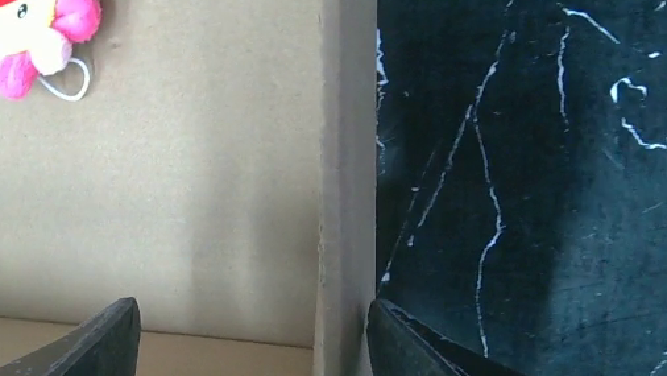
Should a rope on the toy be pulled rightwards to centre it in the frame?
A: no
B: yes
B
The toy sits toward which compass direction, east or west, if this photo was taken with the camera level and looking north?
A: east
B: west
B
